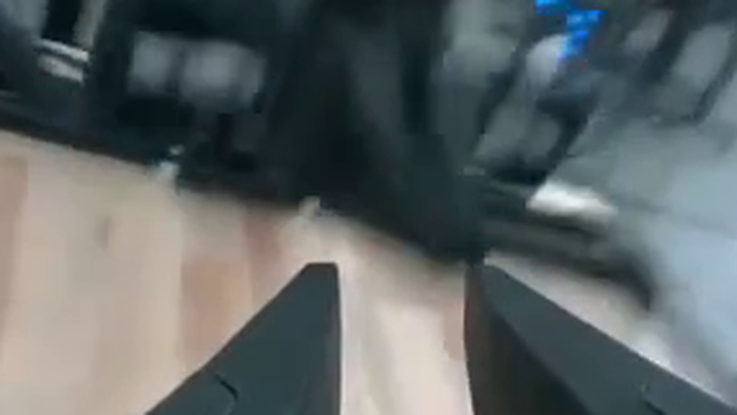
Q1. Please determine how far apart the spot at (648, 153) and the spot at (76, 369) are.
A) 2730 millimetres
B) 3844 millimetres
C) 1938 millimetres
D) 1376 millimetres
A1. B

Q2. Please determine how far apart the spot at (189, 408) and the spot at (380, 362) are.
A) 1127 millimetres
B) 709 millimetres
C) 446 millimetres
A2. C

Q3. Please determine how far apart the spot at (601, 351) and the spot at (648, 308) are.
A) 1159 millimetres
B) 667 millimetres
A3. B

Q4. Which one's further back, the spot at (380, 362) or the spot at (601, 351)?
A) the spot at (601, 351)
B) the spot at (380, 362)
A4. B

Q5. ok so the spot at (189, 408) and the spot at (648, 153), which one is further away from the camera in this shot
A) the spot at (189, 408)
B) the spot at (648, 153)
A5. B

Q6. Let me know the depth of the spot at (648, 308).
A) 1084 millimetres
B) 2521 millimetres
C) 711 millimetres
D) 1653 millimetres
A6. C

